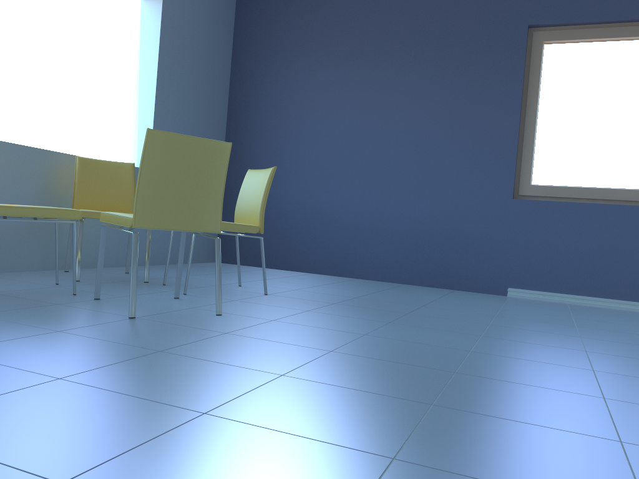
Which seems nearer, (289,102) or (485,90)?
(485,90)

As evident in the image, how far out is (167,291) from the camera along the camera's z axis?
2824mm

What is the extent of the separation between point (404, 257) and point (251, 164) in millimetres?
1579

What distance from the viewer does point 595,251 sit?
3.83 meters

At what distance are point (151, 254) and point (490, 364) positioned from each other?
3028mm

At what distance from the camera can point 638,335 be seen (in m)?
2.65

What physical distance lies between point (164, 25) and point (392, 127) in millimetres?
1878

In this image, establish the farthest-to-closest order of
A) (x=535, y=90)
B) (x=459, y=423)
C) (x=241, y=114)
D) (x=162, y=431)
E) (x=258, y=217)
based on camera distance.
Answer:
(x=241, y=114), (x=535, y=90), (x=258, y=217), (x=459, y=423), (x=162, y=431)

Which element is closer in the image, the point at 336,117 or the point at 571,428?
the point at 571,428

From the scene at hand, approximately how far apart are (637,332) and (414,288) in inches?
63.0

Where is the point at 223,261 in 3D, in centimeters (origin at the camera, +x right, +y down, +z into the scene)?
(-86, 20, 496)

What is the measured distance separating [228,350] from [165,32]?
10.5ft

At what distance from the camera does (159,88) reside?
13.4 ft

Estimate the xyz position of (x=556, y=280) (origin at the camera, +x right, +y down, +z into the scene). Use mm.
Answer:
(1681, 294, 3918)

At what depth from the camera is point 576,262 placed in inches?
152

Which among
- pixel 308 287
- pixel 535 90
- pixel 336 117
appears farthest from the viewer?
pixel 336 117

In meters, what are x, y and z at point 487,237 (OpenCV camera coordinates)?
(1.24, -0.01, 4.10)

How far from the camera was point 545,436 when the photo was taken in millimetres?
1134

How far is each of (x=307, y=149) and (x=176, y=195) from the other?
2.64 meters

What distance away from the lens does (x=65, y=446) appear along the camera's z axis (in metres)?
0.90

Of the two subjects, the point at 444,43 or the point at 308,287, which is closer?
the point at 308,287

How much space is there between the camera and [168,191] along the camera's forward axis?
6.90 feet

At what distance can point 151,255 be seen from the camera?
13.7 feet
